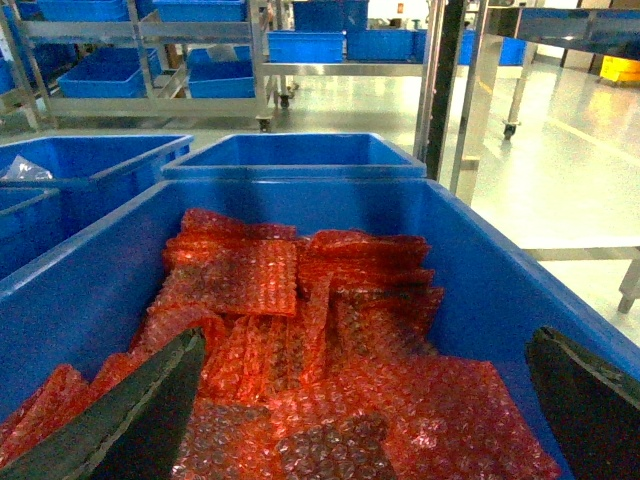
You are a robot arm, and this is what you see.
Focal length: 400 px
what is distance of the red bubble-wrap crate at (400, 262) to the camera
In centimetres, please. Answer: I'd say 44.7 cm.
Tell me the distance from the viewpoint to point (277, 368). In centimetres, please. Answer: The camera is 30.6 cm from point (277, 368).
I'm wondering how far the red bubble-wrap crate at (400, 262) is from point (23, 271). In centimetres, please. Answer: The distance is about 33.6 cm.
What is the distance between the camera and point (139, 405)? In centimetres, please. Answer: The camera is 7.0 cm from point (139, 405).
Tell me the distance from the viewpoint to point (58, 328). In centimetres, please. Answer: Depth: 27.1 cm.
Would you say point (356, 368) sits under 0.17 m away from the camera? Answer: no
